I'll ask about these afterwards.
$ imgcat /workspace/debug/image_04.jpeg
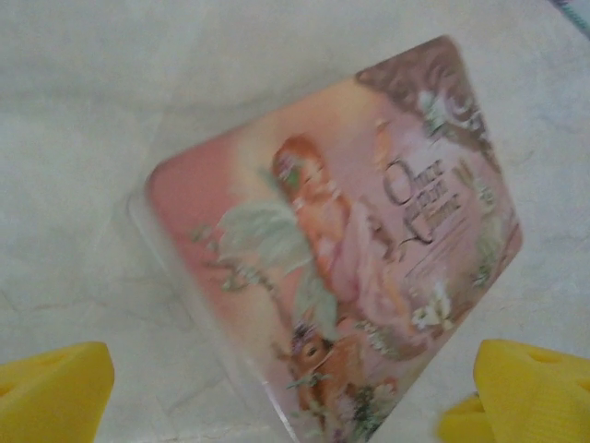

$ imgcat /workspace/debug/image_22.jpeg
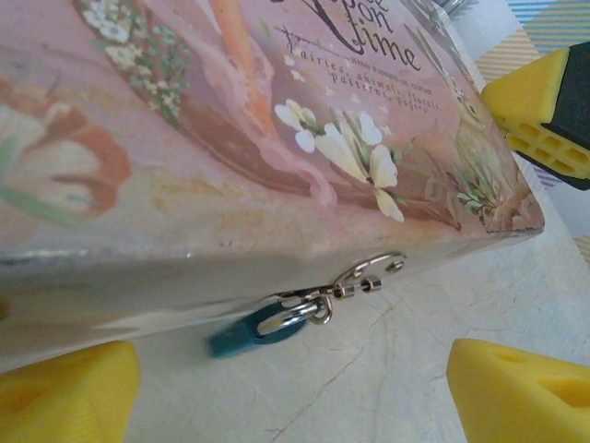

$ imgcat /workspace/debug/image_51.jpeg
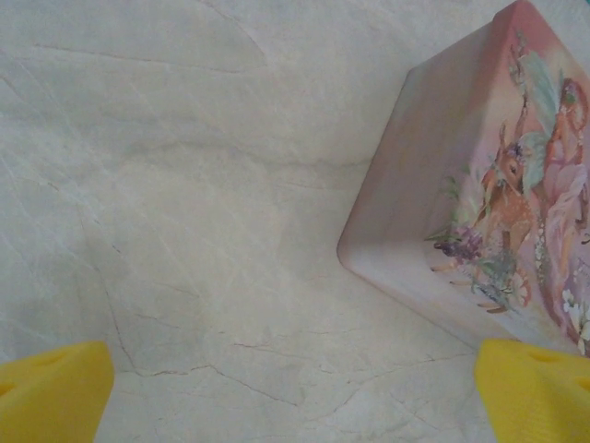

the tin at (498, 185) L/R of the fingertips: right
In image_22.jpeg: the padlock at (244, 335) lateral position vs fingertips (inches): 0.7 to the left
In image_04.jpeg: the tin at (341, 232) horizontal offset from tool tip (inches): 1.1 to the right
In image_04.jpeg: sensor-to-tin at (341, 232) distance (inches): 7.6
